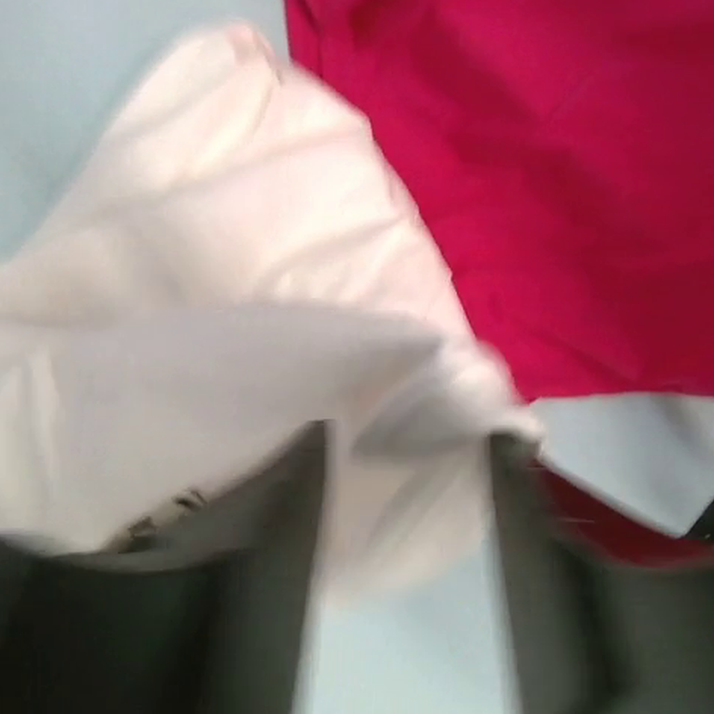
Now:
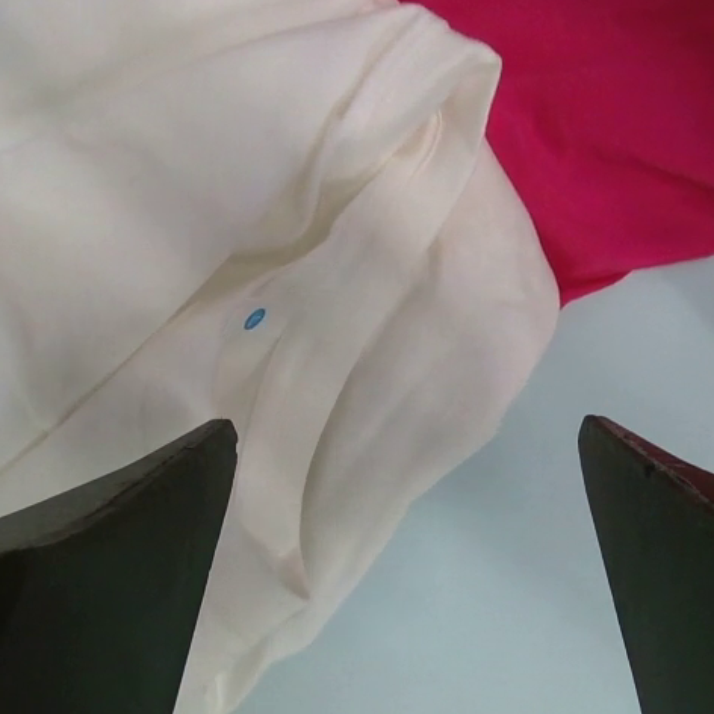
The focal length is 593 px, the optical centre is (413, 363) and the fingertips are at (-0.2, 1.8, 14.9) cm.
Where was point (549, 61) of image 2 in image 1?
[498, 265]
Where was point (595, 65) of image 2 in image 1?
[525, 272]
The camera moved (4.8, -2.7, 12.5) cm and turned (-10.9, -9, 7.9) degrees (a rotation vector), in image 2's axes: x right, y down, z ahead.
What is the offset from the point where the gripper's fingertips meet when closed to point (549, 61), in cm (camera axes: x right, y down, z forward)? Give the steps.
In image 1: (498, 265)
Lens distortion: small
Without the rotation = (498, 265) rotated by (10.9, 9, -7.9) degrees = (579, 119)
Parallax in y = 119 - 61 = 58 px
Pixels from centre = 119 - 363 = -244 px
Depth = (focal length * move down - pixels from centre * move ahead) / parallax = (593 * (-2.7) - (-244) * 12.5) / 58 = (-1601.1 - (-3050)) / 58 = 1448.9 / 58 = 25.0 cm
Right of the camera ~ 5.8 cm
Down from the camera ~ -12.9 cm
Offset = (right, down, depth) - fingertips = (5.8, -12.9, 25.0) - (-0.2, 1.8, 14.9) = (6.0, -14.7, 10.1) cm
Between the fingers? no
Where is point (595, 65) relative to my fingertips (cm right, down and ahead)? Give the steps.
In image 1: (525, 272)
Lens distortion: small
Without the rotation = (525, 272) rotated by (10.9, 9, -7.9) degrees = (611, 122)
Parallax in y = 122 - 65 = 57 px
Pixels from centre = 122 - 363 = -241 px
Depth = (focal length * move down - pixels from centre * move ahead) / parallax = (593 * (-2.7) - (-241) * 12.5) / 57 = (-1601.1 - (-3012.5)) / 57 = 1411.4 / 57 = 24.8 cm
Right of the camera = (x - centre x) * depth / focal length = (595 - 413) * 24.8 / 593 = 7.6 cm
Down from the camera = (y - centre y) * depth / focal length = (65 - 363) * 24.8 / 593 = -12.5 cm
Offset = (right, down, depth) - fingertips = (7.6, -12.5, 24.8) - (-0.2, 1.8, 14.9) = (7.8, -14.3, 9.9) cm
Between the fingers? no
